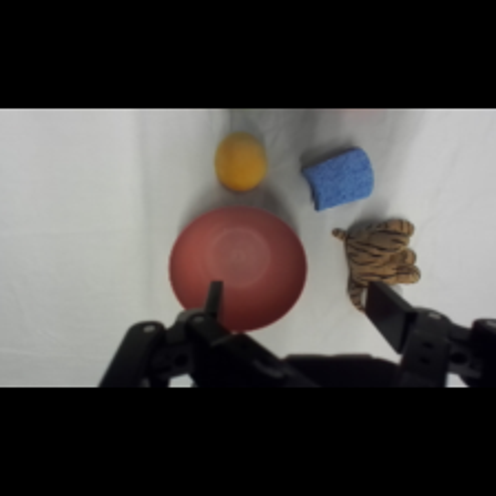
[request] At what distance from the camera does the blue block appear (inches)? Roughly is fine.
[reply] 13
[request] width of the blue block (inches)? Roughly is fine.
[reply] 3
